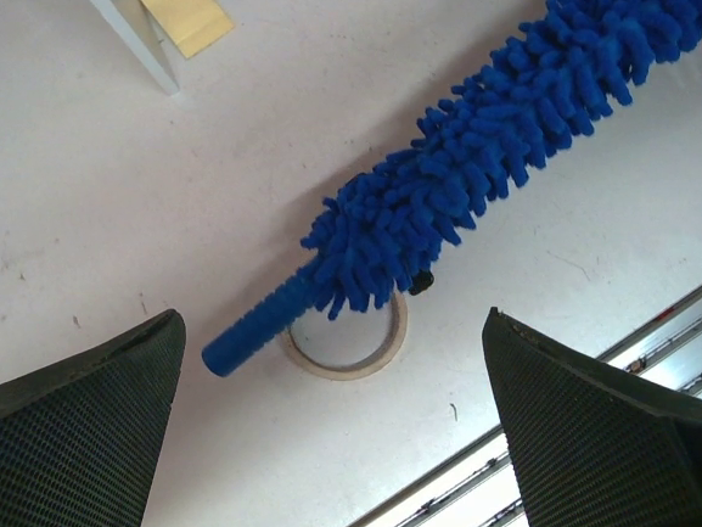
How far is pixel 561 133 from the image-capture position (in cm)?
26.7

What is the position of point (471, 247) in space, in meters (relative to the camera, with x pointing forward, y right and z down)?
(0.357, 0.089, -0.012)

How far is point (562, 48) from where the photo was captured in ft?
0.878

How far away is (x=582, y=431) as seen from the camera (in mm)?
93

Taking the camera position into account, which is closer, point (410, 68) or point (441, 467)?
point (441, 467)

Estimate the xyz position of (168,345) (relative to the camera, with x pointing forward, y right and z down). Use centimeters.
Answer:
(13.4, -5.2, 2.3)

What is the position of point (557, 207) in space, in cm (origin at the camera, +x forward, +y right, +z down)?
(35.8, 15.4, -4.2)

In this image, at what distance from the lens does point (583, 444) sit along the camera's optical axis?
0.302 feet

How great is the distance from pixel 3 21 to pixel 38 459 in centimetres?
51.7

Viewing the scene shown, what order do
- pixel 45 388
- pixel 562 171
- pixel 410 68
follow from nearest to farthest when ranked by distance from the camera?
pixel 45 388 < pixel 562 171 < pixel 410 68

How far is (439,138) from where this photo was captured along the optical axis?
0.283m

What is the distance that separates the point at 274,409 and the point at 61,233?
0.228 m

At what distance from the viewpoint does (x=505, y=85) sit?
276mm

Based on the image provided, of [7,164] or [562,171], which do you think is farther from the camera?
[7,164]

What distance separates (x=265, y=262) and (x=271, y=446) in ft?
0.441

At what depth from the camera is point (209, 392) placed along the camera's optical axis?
1.147ft

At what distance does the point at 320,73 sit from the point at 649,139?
260mm

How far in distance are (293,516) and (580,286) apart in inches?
10.23

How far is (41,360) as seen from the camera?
0.364 meters

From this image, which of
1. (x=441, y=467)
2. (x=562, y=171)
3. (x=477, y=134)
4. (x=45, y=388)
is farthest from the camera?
(x=562, y=171)

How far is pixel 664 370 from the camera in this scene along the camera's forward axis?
33.0cm

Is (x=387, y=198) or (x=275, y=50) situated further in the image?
(x=275, y=50)

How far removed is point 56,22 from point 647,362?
0.564 metres
